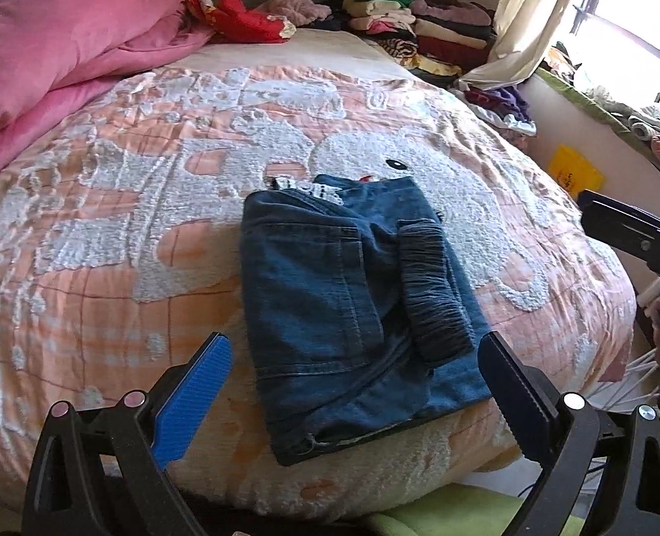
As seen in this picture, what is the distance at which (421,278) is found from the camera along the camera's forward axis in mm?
194

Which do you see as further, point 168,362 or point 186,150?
point 186,150

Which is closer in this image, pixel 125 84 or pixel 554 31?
pixel 125 84

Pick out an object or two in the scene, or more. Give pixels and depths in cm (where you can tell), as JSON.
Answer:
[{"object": "cream curtain", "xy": [532, 2]}, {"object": "stretchy waistband", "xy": [431, 294], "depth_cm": 18.7}]

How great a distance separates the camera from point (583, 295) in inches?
11.66

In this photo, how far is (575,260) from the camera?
1.099 feet

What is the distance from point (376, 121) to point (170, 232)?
1.258 feet

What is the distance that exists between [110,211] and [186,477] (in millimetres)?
246

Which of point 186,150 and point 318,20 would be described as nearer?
point 186,150

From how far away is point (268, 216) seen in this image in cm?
20.7

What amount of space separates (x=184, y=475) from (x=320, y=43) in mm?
1320

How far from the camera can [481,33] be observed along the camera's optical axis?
1329mm

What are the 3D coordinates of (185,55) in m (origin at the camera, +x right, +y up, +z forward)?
(-0.435, 0.602, 0.656)

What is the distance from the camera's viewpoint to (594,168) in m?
1.108

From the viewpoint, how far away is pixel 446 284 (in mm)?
195

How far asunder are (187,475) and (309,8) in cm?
191.3

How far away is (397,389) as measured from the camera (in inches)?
6.21

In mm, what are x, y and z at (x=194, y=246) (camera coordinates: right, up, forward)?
(-114, 17, 238)
